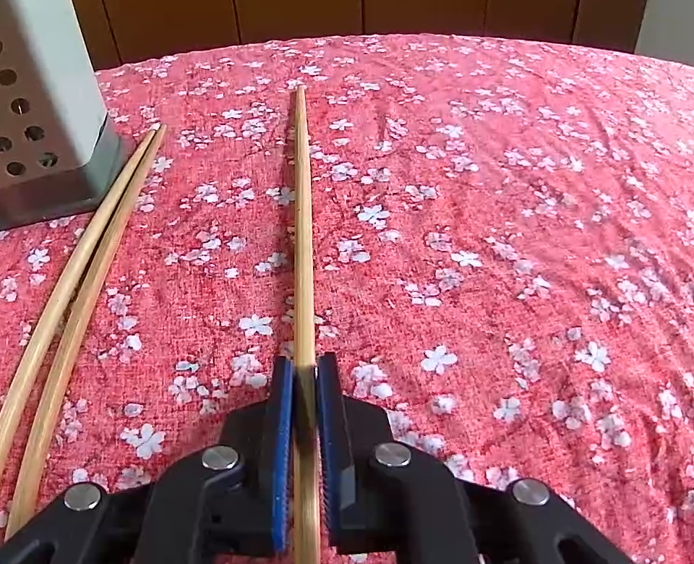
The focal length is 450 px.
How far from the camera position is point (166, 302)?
14.9 cm

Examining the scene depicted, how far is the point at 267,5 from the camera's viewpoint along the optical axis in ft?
3.632

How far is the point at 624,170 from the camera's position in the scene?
20.2 centimetres

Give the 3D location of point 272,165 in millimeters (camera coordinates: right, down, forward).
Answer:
(-33, -53, 196)

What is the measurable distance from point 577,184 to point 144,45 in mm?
1338

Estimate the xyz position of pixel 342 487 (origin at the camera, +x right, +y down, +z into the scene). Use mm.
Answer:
(0, 35, 70)

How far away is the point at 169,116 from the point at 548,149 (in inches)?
8.15

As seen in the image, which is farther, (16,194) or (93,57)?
(93,57)

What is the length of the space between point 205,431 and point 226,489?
0.057 m

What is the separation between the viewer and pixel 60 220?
0.578 feet

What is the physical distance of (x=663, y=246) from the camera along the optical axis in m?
0.168

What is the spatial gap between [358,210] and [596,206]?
0.112 m

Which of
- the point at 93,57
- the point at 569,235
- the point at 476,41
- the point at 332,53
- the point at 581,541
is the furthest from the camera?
the point at 93,57

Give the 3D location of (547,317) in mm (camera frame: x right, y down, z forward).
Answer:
(71, 13, 146)

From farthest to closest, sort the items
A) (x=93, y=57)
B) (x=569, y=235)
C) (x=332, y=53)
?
(x=93, y=57) → (x=332, y=53) → (x=569, y=235)

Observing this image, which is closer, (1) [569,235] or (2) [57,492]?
(2) [57,492]

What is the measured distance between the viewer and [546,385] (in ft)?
0.431

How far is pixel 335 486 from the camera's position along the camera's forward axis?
0.071 meters

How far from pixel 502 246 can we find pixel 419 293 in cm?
4.3

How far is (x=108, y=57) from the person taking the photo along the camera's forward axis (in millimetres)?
1100

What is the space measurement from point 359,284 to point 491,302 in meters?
0.047

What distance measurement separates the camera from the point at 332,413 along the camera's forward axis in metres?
0.090
